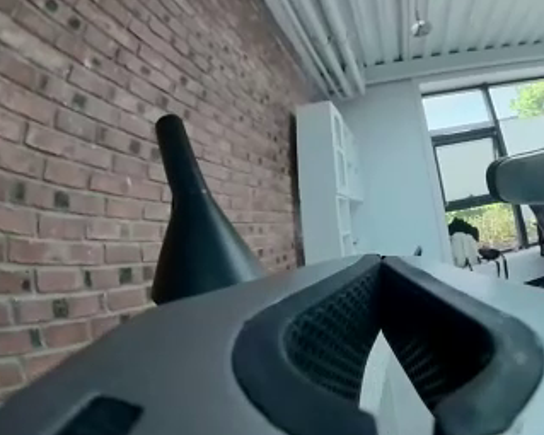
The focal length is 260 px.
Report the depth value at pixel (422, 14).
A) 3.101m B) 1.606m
B) 1.606m
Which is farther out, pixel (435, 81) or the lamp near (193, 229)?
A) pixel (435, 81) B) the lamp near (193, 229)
A) pixel (435, 81)
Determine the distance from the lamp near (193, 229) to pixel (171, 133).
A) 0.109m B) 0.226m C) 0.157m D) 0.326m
C) 0.157m
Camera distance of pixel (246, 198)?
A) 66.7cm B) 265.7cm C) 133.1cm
C) 133.1cm
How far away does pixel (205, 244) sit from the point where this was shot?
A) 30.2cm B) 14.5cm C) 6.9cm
A) 30.2cm
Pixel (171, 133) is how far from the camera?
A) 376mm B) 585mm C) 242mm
A) 376mm
